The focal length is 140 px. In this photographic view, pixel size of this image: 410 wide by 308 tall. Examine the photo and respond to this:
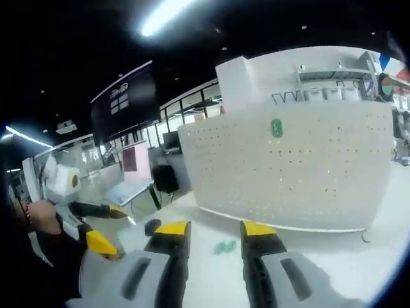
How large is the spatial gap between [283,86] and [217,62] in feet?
5.117

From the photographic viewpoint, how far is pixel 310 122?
241mm

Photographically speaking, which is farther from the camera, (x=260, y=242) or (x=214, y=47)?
(x=214, y=47)

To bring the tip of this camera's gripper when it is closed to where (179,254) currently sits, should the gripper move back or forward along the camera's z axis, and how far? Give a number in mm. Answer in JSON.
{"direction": "back", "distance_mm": 73}

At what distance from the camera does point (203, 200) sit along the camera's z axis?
1.786ft

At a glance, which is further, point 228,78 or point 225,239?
point 228,78

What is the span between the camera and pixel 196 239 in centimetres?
39.3

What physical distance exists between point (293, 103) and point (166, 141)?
10.123 feet

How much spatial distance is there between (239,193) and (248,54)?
302.5 centimetres

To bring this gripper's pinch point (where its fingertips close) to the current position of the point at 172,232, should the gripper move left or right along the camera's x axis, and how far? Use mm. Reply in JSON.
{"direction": "left", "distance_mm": 39}

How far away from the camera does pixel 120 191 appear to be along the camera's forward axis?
2.113ft

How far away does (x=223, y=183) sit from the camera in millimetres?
450

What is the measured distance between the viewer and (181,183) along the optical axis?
272.3 centimetres

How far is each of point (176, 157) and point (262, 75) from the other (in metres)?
2.478

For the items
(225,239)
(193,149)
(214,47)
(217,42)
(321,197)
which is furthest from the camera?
(214,47)

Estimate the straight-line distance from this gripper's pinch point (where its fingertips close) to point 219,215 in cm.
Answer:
41.9

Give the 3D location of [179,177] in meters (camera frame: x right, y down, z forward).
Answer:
(-0.719, 0.407, 2.715)

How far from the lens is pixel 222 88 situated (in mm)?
2764

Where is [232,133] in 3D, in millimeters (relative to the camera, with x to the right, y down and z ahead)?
(51, -69, 376)

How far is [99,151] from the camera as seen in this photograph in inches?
156.52

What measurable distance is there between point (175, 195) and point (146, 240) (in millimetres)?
2409

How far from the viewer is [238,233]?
1.276ft

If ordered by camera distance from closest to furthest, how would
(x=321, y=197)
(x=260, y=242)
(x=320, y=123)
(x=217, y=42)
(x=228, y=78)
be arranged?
(x=260, y=242), (x=320, y=123), (x=321, y=197), (x=217, y=42), (x=228, y=78)

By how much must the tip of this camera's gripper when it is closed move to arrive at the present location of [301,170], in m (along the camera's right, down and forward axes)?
(0.204, -0.024, 0.157)

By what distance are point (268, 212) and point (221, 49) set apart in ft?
9.317

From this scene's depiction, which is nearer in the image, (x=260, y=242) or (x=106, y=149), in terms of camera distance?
(x=260, y=242)

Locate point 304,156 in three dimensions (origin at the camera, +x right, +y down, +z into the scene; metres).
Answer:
(0.215, -0.002, 0.272)
